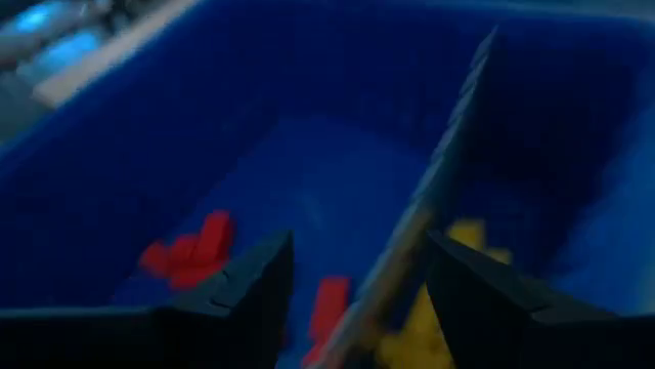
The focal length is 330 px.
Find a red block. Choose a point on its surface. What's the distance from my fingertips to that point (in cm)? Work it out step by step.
Where the fingertips would meet: at (363, 242), depth ≈ 10.9 cm
Red block: at (217, 234), depth ≈ 39.9 cm
Ahead = object depth − fingertip depth = 39.9 − 10.9 = 29.0 cm
Right of the fingertips ≈ -14.7 cm
Down from the fingertips ≈ 4.0 cm
Total distance = √(ahead² + right² + down²) = √(29.0² + (-14.7)² + 4.0²) = 32.8 cm
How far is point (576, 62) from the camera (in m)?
0.243
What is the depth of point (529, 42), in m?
0.255
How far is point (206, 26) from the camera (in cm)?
35.5
